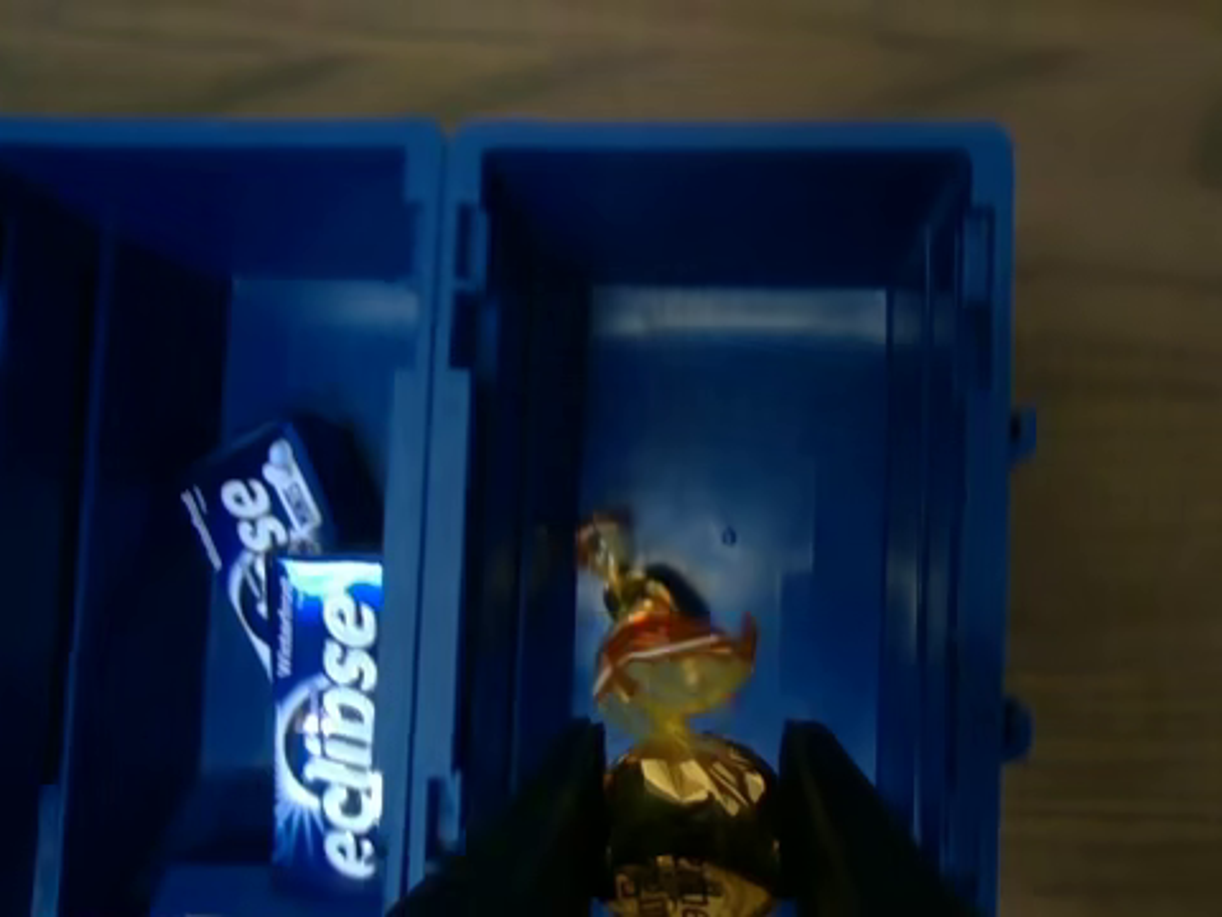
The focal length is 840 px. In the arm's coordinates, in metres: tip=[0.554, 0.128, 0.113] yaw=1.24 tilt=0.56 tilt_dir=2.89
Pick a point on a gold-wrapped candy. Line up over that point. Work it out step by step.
Gold-wrapped candy: pixel (688, 816)
Where the gripper would land: (708, 722)
Error right in the image ≈ -0.001 m
Error up in the image ≈ -0.006 m
Image right, in the arm's axes = (cos(yaw), sin(yaw)) = (cos(1.24), sin(1.24)) = (0.325, 0.946)
Image up, in the arm's axes = (-sin(yaw), cos(yaw)) = (-0.946, 0.325)
Move = error right * image right + error up * image up = -0.001 * (0.325, 0.946) + (-0.006) * (-0.946, 0.325) = (0.005, -0.003) m
Target = tip + move = (0.554, 0.128) + (0.005, -0.003) = (0.559, 0.125) m
Length of the move = sqrt(0.005^2 + (-0.003)^2) = 0.006 m
Lined up to begin with (within 0.02 m)? 0.006 < 0.02, so yes
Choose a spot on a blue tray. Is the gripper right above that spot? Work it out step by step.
Blue tray: pixel (986, 383)
Where the gripper would land: (708, 722)
Error right in the image ≈ 0.044 m
Error up in the image ≈ 0.049 m
Image right, in the arm's axes = (cos(yaw), sin(yaw)) = (cos(1.24), sin(1.24)) = (0.325, 0.946)
Image up, in the arm's axes = (-sin(yaw), cos(yaw)) = (-0.946, 0.325)
Move = error right * image right + error up * image up = 0.044 * (0.325, 0.946) + 0.049 * (-0.946, 0.325) = (-0.032, 0.058) m
Target = tip + move = (0.554, 0.128) + (-0.032, 0.058) = (0.522, 0.186) m
Length of the move = sqrt((-0.032)^2 + 0.058^2) = 0.066 m
Lined up (within 0.02 m)? 0.066 >= 0.02, so no
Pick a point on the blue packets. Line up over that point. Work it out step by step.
Blue packets: pixel (304, 689)
Where the gripper would land: (708, 722)
Error right in the image ≈ -0.093 m
Error up in the image ≈ -0.015 m, ignoring height (the point only appears above the landing spot because of the viewpoint)
Image right, in the arm's axes = (cos(yaw), sin(yaw)) = (cos(1.24), sin(1.24)) = (0.325, 0.946)
Image up, in the arm's axes = (-sin(yaw), cos(yaw)) = (-0.946, 0.325)
Move = error right * image right + error up * image up = -0.093 * (0.325, 0.946) + (-0.015) * (-0.946, 0.325) = (-0.016, -0.093) m
Target = tip + move = (0.554, 0.128) + (-0.016, -0.093) = (0.538, 0.035) m
Length of the move = sqrt((-0.016)^2 + (-0.093)^2) = 0.094 m
Lined up to begin with (within 0.02 m)? 0.094 >= 0.02, so no
